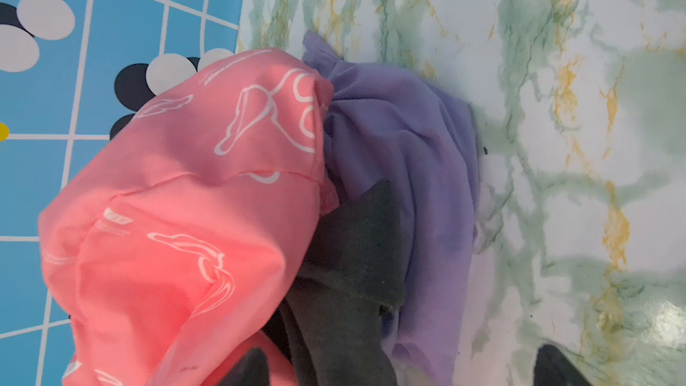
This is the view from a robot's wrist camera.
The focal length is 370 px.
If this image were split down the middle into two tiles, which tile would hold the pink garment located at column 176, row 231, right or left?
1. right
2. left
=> 2.
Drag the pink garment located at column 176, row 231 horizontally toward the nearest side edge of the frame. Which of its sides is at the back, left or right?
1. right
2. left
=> 1.
